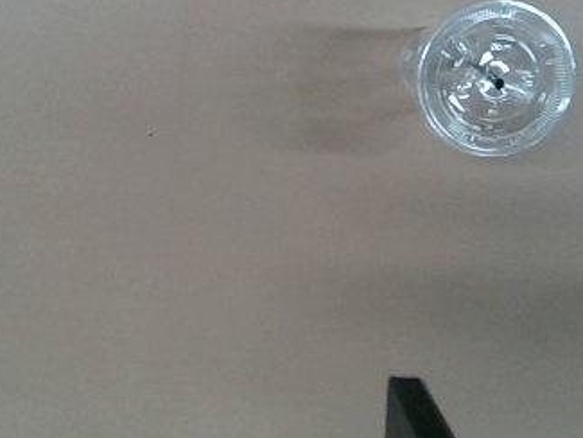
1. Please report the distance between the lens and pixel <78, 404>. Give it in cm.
In this image, the depth of pixel <78, 404> is roughly 63.6 centimeters.
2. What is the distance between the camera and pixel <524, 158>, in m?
From where the picture was taken, pixel <524, 158> is about 0.598 meters away.
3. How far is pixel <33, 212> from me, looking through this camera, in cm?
The distance between the lens and pixel <33, 212> is 58.4 centimeters.
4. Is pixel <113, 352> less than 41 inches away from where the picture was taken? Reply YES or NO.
YES
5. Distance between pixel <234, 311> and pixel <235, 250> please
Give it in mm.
Measured point to point, pixel <234, 311> and pixel <235, 250> are 56 millimeters apart.
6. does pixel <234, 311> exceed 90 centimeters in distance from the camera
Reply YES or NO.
NO
